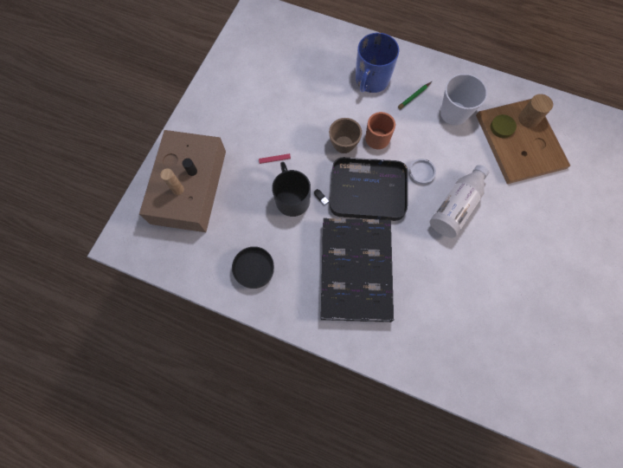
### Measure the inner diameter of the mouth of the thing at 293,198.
71 mm

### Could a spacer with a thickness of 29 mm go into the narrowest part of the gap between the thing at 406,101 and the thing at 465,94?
Yes

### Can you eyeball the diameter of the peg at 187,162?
20 mm

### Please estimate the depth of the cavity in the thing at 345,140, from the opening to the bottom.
49 mm

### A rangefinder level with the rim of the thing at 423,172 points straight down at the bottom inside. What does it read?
8 mm

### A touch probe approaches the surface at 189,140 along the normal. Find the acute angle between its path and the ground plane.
89°

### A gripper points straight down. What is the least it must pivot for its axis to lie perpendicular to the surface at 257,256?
1°

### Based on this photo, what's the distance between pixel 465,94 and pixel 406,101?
129 mm

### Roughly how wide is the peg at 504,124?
52 mm

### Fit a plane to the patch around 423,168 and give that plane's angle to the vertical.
89°

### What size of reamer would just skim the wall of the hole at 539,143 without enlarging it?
28 mm

